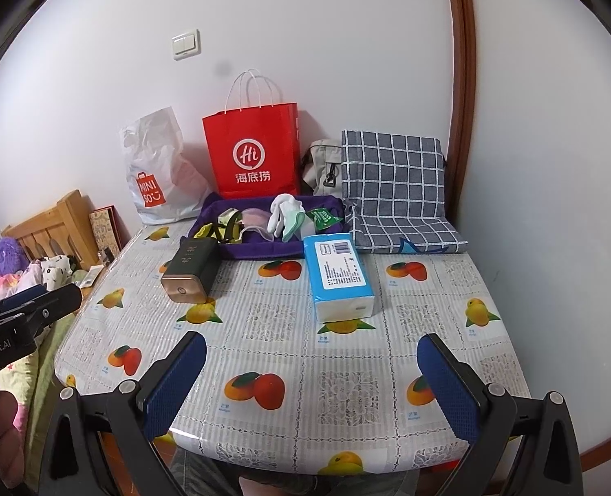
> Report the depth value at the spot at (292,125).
58.5 cm
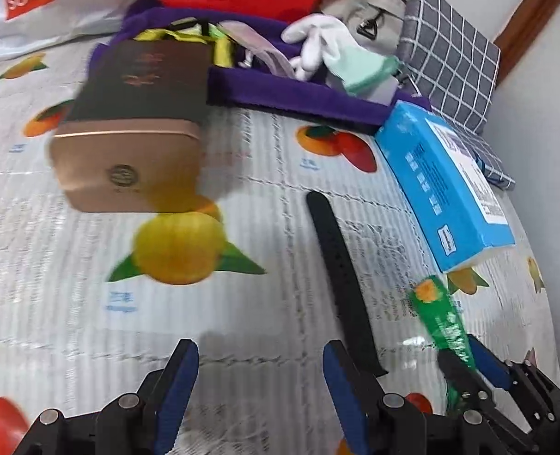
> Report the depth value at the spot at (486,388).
12.9 cm
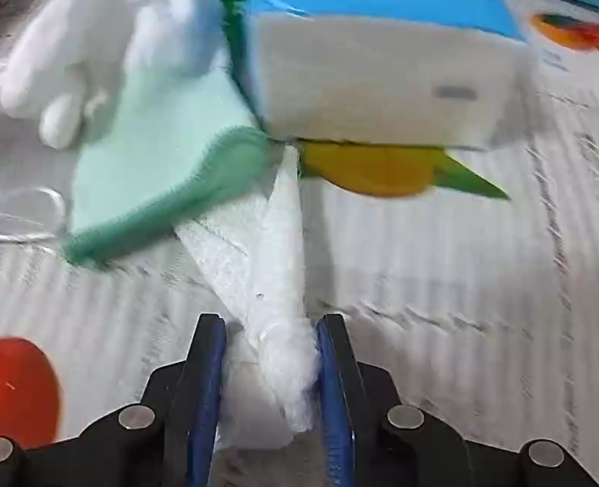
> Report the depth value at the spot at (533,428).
11.6 cm
